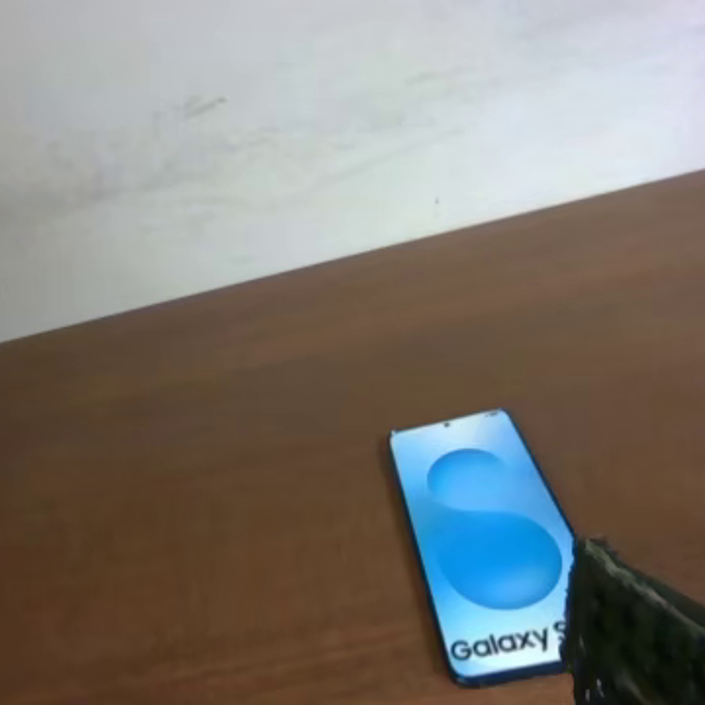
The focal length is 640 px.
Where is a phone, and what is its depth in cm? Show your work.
Location: (492, 529)
Edges: (422, 565), (568, 527)
Span in the image = sqrt((568 - 422)**2 + (565 - 527)**2) = 151 px
True span ~ 7.4 cm
Distance = focal length * true span / span in the image = 640 * 7.4 / 151 = 31.4 cm
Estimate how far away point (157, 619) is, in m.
0.336
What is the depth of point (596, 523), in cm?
31.7
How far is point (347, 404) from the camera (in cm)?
44.1
